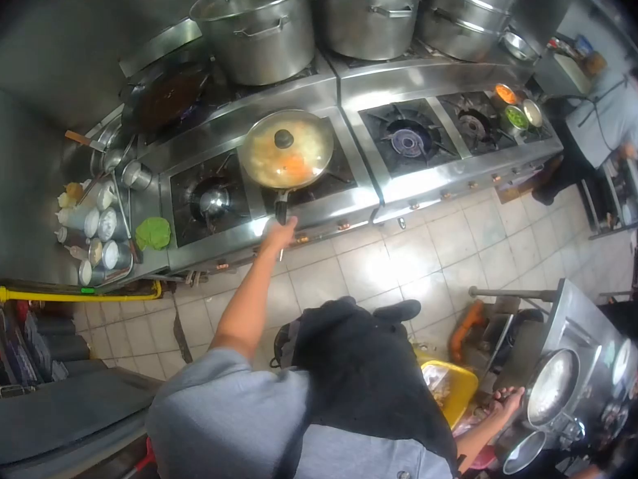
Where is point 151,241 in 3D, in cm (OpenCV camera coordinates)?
(-59.7, 0.8, 76.0)

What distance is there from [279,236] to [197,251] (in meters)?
0.41

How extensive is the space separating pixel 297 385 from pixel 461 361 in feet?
4.91

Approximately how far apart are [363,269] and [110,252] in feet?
4.35

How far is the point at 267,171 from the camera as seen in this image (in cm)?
76.7

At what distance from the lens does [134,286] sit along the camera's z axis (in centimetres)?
118.7

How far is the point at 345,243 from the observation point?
4.901 ft

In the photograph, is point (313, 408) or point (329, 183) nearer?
point (313, 408)

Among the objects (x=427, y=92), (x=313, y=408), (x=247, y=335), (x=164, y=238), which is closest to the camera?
(x=313, y=408)

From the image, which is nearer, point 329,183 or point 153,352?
point 329,183

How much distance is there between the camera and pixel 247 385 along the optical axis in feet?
0.67

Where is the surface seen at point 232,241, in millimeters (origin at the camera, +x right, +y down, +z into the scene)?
(-291, 6, 818)

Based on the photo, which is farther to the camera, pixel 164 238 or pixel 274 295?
pixel 274 295

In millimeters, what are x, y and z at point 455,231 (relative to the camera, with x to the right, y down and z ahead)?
(903, -55, 1496)

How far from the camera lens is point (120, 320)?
1492 millimetres

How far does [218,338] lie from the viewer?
0.39 m

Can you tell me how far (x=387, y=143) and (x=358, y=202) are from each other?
0.26 m

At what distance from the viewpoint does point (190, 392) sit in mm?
163

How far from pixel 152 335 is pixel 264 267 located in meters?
1.59

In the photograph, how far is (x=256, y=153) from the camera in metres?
0.77

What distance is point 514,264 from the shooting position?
4.579 ft

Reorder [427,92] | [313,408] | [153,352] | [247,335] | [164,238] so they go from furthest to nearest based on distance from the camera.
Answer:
[153,352]
[427,92]
[164,238]
[247,335]
[313,408]

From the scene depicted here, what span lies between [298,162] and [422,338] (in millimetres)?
1285
